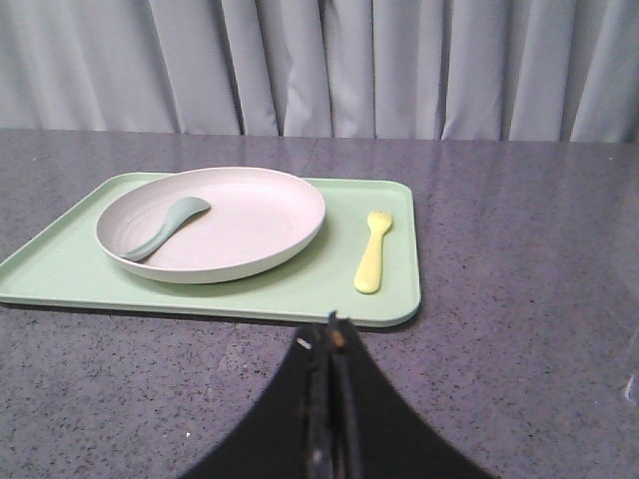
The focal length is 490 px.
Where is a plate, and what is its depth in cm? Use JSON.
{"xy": [265, 215], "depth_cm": 54.7}
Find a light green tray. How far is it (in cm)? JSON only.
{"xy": [61, 268], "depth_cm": 46.3}
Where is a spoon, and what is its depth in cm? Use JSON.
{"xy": [187, 207], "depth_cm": 53.5}
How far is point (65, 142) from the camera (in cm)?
80.1
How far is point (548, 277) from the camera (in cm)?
43.5
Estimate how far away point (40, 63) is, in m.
0.819
